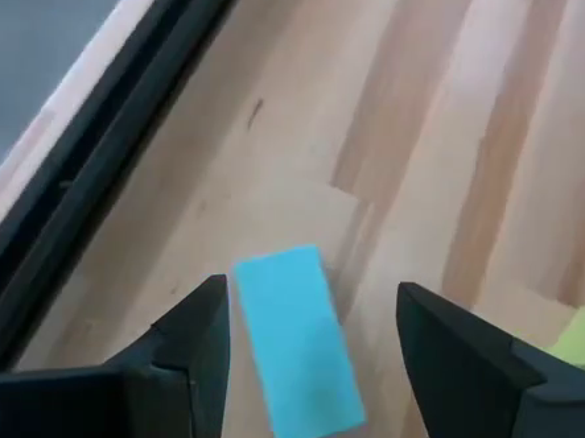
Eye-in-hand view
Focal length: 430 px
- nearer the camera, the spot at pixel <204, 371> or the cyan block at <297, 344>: spot at pixel <204, 371>
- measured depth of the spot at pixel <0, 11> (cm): 18
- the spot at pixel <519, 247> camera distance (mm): 171
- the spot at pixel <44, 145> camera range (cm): 15
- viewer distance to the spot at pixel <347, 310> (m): 0.16
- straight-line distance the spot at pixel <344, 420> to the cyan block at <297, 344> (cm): 3
